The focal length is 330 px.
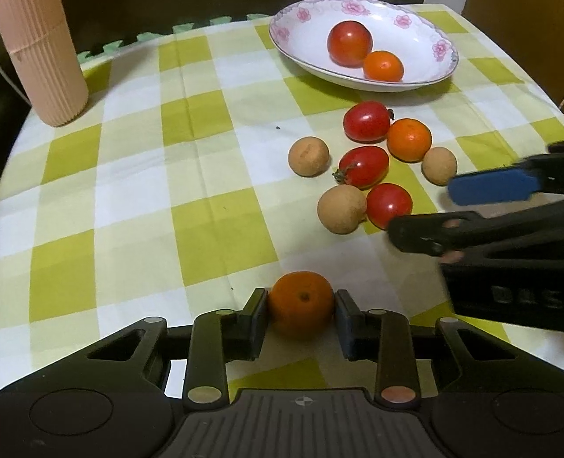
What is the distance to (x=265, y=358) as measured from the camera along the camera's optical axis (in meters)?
0.16

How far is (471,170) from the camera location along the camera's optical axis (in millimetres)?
223

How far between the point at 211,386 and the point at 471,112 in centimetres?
30.7

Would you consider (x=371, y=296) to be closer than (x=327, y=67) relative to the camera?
Yes

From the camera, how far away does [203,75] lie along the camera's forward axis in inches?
11.06

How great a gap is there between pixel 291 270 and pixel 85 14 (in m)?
0.39

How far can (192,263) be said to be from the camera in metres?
0.19

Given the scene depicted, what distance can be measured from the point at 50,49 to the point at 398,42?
1.115ft

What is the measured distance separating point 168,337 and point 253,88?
0.770 feet

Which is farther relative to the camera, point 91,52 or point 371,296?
point 91,52

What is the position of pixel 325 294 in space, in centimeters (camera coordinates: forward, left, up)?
(14.5, -1.9, -2.9)

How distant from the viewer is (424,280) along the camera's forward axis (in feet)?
0.59

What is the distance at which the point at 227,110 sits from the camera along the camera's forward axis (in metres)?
0.25

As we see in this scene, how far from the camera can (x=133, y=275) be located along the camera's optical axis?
181 millimetres

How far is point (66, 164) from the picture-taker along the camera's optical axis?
22.6 cm

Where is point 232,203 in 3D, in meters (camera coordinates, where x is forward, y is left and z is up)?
(0.208, 0.031, 0.016)

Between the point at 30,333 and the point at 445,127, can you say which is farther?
the point at 445,127

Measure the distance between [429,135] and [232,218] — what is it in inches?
5.90

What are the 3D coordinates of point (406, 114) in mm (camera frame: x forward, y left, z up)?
(253, -105, 97)

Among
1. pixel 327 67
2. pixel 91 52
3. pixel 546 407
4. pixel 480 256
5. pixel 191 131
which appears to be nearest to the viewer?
pixel 546 407

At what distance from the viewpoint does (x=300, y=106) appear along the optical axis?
0.26 m

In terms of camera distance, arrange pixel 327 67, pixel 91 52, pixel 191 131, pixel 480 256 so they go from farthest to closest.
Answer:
pixel 91 52 → pixel 327 67 → pixel 191 131 → pixel 480 256

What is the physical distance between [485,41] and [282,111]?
32.6cm
